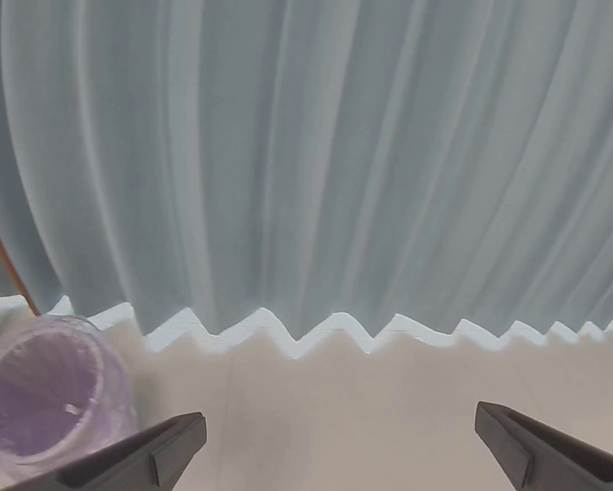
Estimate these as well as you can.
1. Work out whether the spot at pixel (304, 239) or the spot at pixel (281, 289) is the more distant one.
The spot at pixel (281, 289).
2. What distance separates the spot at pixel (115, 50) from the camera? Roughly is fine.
Approx. 38 cm.
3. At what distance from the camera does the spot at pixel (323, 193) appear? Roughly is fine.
Approx. 50 cm.
